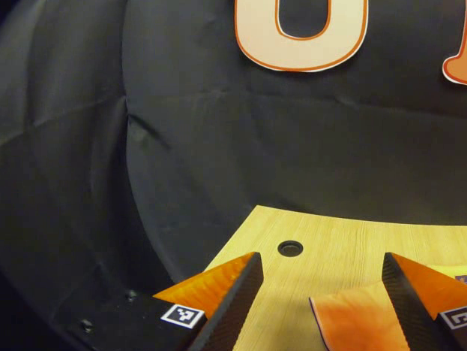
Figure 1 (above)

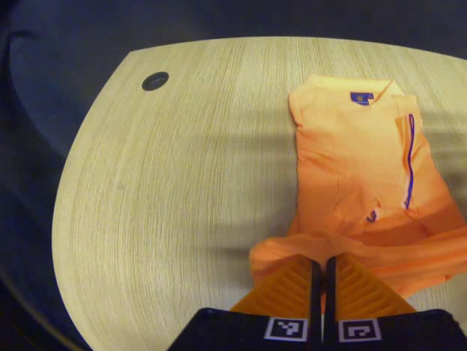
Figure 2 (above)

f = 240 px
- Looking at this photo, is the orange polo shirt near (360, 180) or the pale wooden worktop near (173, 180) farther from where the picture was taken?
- The pale wooden worktop.
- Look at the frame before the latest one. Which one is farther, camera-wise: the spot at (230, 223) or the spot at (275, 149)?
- The spot at (230, 223).
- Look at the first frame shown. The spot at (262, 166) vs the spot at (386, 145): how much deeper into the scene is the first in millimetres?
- 202 mm.
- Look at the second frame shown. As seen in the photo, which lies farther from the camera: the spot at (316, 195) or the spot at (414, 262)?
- The spot at (316, 195).
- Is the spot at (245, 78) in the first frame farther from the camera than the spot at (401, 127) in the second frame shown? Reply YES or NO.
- YES.
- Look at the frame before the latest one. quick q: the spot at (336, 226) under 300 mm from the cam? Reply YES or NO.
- NO.
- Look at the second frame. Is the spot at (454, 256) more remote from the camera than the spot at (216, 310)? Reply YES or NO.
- YES.
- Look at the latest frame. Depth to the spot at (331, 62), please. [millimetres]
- 359 mm.
